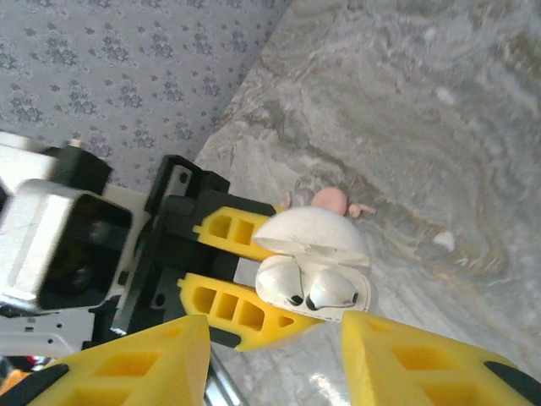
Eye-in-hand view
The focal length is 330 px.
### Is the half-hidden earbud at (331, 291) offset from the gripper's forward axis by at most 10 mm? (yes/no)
No

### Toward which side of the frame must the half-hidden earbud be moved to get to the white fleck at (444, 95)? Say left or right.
Right

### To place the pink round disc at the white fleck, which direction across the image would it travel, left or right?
Right

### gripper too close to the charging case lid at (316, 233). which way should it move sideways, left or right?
Left

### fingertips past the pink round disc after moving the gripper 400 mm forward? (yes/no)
Yes

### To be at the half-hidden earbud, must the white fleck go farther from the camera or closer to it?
Closer

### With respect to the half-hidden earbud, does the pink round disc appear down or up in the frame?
Up

